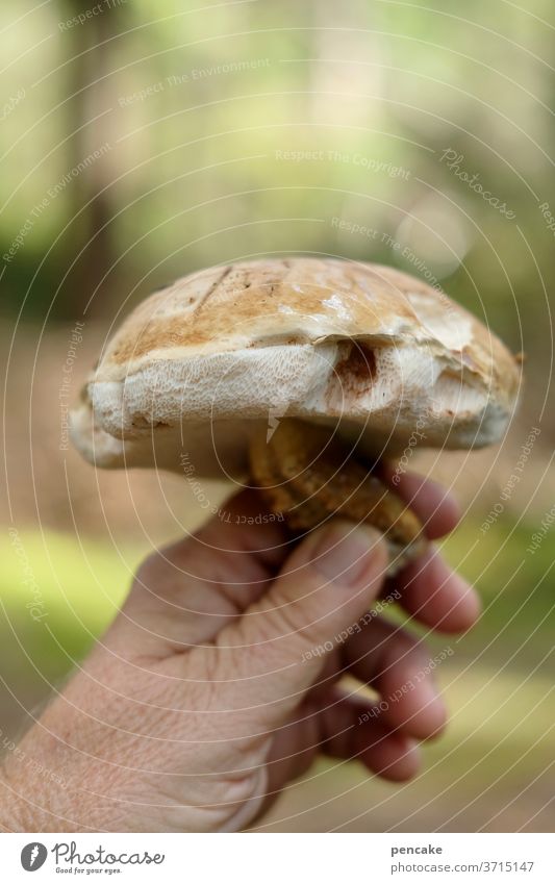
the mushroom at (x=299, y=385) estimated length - 12 centimetres
